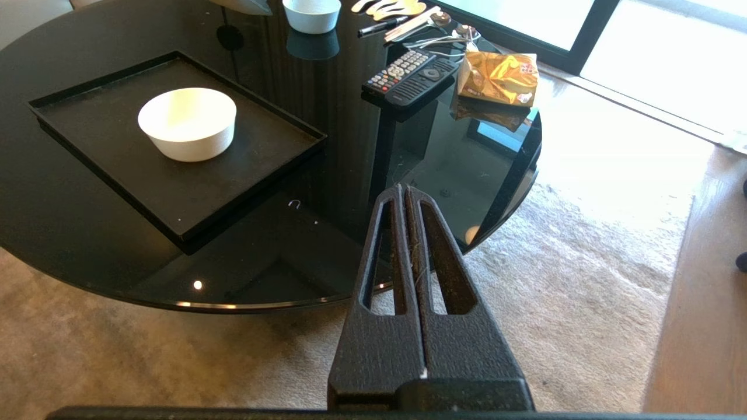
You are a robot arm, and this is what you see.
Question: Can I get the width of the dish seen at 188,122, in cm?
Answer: 12.2 centimeters

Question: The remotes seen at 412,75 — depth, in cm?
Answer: 69.4 centimeters

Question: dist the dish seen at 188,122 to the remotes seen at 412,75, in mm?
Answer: 392 millimeters

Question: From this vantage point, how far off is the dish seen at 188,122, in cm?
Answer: 55.4 centimeters

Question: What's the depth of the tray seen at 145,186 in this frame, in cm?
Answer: 47.6 centimeters

